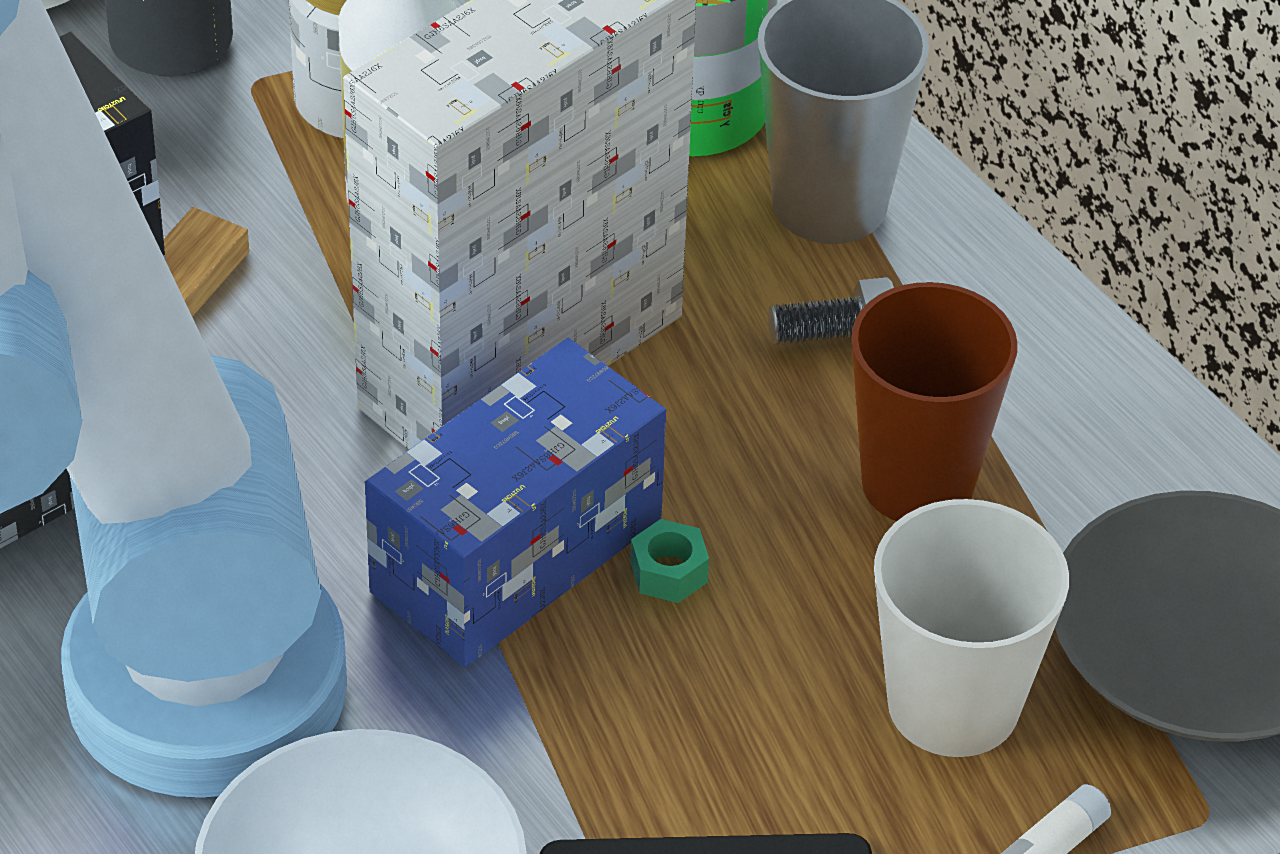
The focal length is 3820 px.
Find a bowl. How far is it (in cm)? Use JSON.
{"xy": [1180, 613], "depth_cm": 173.2}
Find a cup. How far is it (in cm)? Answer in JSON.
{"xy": [836, 135], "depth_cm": 182.7}
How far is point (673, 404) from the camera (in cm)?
181.8
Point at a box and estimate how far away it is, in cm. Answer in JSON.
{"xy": [515, 501], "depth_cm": 167.1}
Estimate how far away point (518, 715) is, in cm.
168.9
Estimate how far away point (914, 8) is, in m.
2.535
